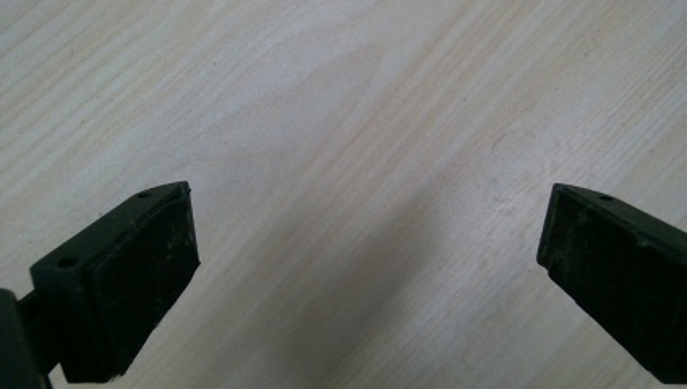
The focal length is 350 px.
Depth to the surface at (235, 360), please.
About 13.0 cm from the camera.
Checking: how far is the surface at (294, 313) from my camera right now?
Close to 13.2 cm.
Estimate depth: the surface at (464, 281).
Looks like 13.6 cm.
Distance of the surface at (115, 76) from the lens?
Roughly 13.2 cm from the viewpoint.
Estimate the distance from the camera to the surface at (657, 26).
The camera is 14.6 cm from the surface at (657, 26).
